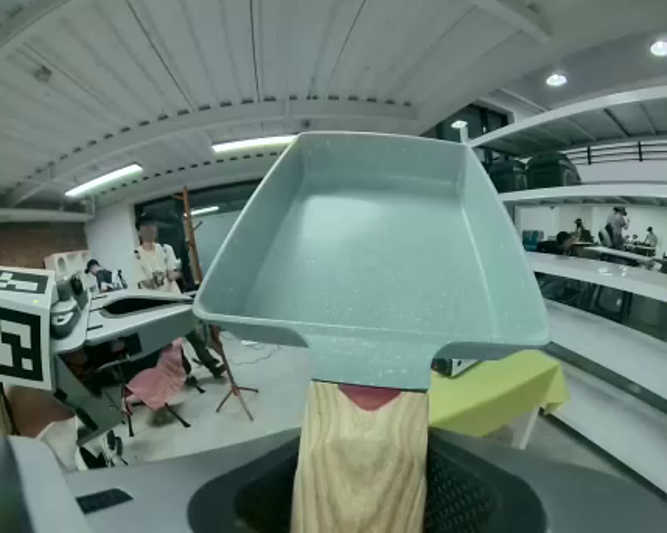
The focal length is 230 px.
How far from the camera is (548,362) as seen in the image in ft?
1.90

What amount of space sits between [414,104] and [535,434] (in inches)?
146.88

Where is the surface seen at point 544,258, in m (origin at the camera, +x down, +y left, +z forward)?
(-0.115, -1.393, 1.222)

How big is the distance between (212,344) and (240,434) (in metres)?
0.71

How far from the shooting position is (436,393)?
583 mm

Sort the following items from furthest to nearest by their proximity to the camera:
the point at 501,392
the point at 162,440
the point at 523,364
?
1. the point at 162,440
2. the point at 523,364
3. the point at 501,392

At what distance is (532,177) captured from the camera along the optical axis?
3.845 feet

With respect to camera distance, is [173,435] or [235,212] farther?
[235,212]

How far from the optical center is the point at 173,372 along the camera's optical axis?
1.59 metres

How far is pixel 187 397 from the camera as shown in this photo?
188.9 cm

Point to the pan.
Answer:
[355, 264]

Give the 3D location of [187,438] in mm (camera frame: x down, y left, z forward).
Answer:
(1237, 1166, 1360)

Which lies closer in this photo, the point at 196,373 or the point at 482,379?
the point at 482,379

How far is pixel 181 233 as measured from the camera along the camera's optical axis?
14.624ft

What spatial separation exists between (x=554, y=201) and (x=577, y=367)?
4.467 ft

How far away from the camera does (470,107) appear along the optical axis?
5.44m

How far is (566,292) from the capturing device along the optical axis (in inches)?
85.68

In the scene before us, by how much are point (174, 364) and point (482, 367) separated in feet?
6.97
